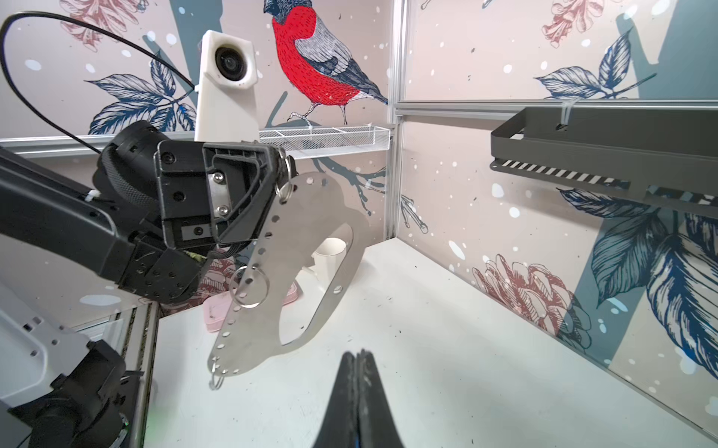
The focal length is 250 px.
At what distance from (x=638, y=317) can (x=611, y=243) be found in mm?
127

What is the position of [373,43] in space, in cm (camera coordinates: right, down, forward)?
(4.5, -47.3, 72.0)

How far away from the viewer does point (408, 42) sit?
73.8 cm

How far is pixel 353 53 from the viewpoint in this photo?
700mm

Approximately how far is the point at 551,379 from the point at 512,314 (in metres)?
0.151

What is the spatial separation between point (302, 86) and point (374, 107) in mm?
237

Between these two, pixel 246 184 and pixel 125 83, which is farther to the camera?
pixel 125 83

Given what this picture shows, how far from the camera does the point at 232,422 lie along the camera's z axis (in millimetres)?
391

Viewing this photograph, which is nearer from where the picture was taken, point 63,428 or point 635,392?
point 63,428

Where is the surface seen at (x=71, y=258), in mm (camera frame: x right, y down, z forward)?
(-254, 32, 222)

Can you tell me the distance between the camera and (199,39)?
52.3 centimetres

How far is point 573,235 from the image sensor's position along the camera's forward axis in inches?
19.79

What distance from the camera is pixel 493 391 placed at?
0.430m

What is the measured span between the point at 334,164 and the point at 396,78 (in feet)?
1.010

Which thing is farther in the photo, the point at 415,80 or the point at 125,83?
the point at 415,80

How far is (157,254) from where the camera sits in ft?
0.760

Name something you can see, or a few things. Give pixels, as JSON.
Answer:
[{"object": "keyring", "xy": [267, 289]}]

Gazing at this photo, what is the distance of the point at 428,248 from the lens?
84.3cm
